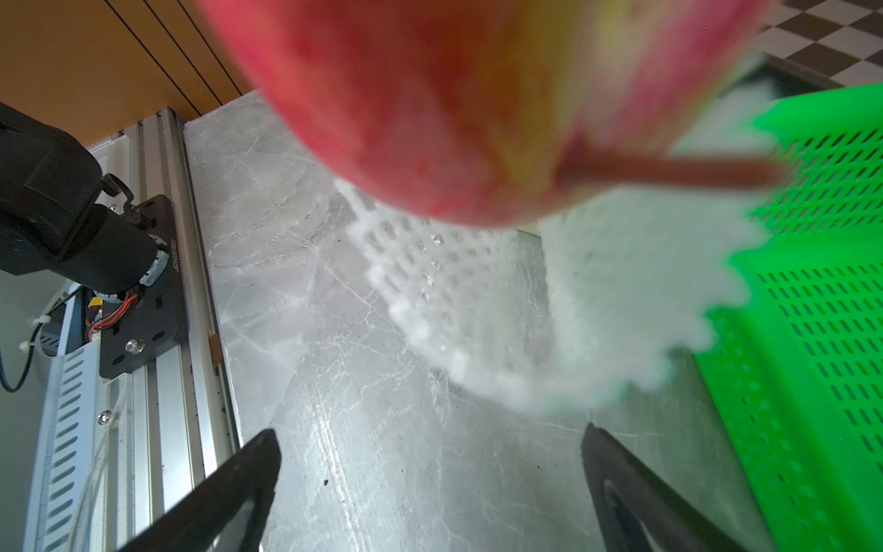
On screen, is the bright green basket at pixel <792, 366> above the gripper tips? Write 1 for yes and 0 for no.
1
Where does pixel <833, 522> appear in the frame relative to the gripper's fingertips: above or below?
below
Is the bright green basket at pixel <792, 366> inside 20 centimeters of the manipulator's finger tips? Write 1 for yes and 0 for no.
1
